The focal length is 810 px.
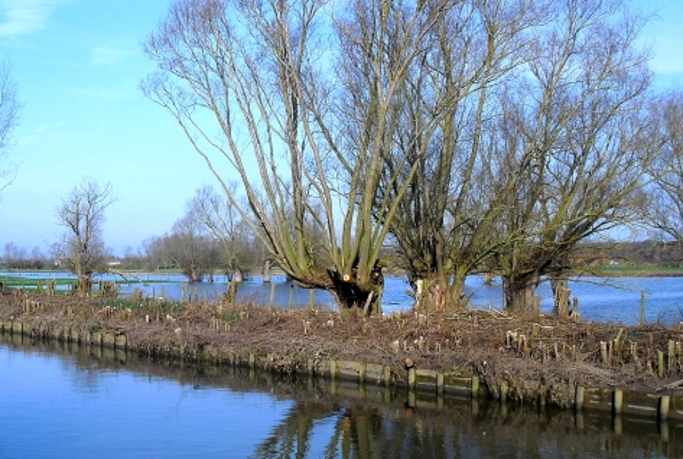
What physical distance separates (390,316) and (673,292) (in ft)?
105

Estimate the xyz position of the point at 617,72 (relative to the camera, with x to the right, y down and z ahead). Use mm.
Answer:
(8361, -4784, 25448)

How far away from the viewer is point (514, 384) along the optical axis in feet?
51.5

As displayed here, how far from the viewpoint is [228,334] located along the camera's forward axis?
70.2 ft

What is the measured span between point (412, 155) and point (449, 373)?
9.13 meters

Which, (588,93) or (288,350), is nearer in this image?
(288,350)

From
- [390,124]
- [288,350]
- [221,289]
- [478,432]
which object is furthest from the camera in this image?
[221,289]

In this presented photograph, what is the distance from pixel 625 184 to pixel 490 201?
3.96 m

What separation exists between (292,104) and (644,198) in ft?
39.5

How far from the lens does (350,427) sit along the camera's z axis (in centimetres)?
1374

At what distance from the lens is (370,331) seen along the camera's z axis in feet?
64.6

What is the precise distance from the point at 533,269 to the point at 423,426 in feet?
43.0

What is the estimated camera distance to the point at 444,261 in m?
25.1

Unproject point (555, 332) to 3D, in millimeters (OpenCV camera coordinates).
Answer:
(4526, 2195, 17786)

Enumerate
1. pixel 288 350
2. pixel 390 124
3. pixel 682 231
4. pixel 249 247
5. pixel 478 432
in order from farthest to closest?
pixel 249 247 > pixel 682 231 > pixel 390 124 > pixel 288 350 > pixel 478 432

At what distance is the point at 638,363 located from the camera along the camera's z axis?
51.0 ft

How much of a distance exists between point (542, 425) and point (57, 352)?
1471 cm

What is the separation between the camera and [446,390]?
1642 centimetres

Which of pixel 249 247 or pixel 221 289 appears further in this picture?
pixel 249 247

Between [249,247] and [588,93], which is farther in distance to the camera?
[249,247]

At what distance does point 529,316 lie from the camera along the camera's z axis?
19.2 m

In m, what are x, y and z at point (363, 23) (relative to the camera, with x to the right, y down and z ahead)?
(0.57, -5.49, 21.62)

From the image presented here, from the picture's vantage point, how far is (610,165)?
25.5 meters
